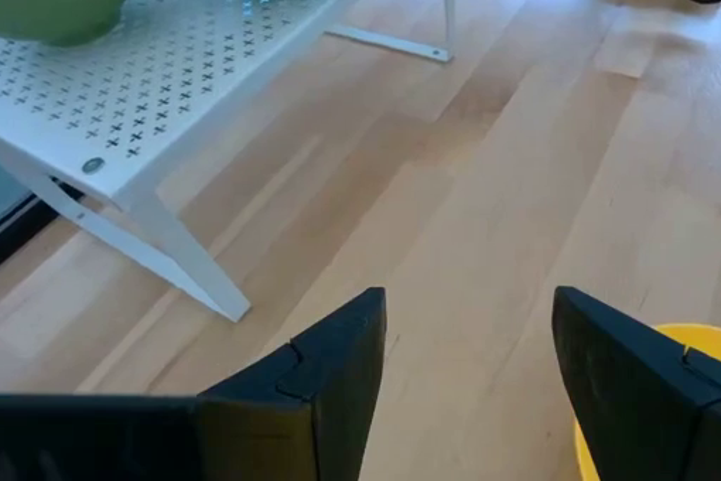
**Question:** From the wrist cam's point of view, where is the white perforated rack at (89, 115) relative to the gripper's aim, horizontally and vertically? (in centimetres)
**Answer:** Left: 17.3 cm / up: 3.3 cm.

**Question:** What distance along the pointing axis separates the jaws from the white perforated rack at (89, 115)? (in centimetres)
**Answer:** Approx. 13.5 cm.

